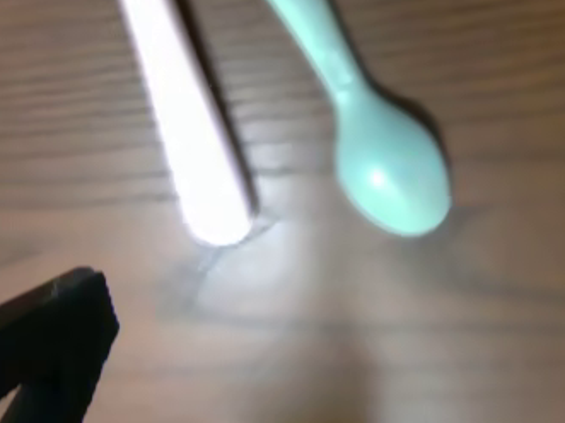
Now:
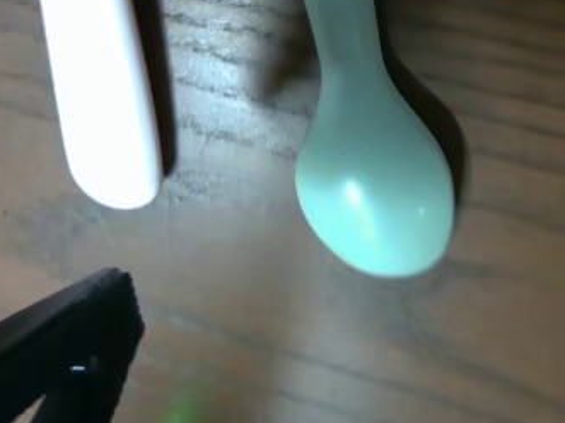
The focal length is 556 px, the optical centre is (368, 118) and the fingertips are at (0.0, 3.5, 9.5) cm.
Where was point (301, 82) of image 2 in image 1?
[324, 117]
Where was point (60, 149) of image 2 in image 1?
[183, 220]
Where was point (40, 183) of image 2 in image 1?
[173, 251]
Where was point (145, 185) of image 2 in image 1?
[244, 220]
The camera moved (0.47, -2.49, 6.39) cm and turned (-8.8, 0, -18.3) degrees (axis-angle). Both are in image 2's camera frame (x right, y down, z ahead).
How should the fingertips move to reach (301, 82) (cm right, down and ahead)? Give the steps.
Match in image 1: (324, 117)
Lens distortion: small
Without the rotation = (324, 117) rotated by (8.8, 0, 18.3) degrees = (340, 18)
Disparity in y = 18 - 82 = -64 px
Pixels from centre = 18 - 118 = -100 px
Depth = (focal length * move down - pixels from centre * move ahead) / disparity = (556 * (-2.49) - (-100) * 6.39) / (-64) = (-1384.44 - (-639)) / (-64) = -745.44 / (-64) = 11.6 cm
Right of the camera = (x - centre x) * depth / focal length = (301 - 368) * 11.6 / 556 = -1.4 cm
Down from the camera = (y - centre y) * depth / focal length = (82 - 118) * 11.6 / 556 = -0.8 cm
Offset = (right, down, depth) - fingertips = (-1.4, -0.8, 11.6) - (0.0, 3.5, 9.5) = (-1.4, -4.3, 2.1) cm
Between the fingers? no
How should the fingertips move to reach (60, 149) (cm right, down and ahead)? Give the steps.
Match in image 1: (183, 220)
Lens distortion: small
Without the rotation = (183, 220) rotated by (8.8, 0, 18.3) degrees = (175, 73)
Disparity in x = 175 - 60 = 115 px
Pixels from centre = 175 - 368 = -193 px
Depth = (focal length * move right - pixels from centre * move ahead) / disparity = (556 * 0.47 - (-193) * 6.39) / 115 = (261.32 - (-1233.27)) / 115 = 1494.59 / 115 = 13.0 cm
Right of the camera = (x - centre x) * depth / focal length = (60 - 368) * 13.0 / 556 = -7.2 cm
Down from the camera = (y - centre y) * depth / focal length = (149 - 118) * 13.0 / 556 = 0.7 cm
Offset = (right, down, depth) - fingertips = (-7.2, 0.7, 13.0) - (0.0, 3.5, 9.5) = (-7.2, -2.8, 3.5) cm
Between the fingers? no
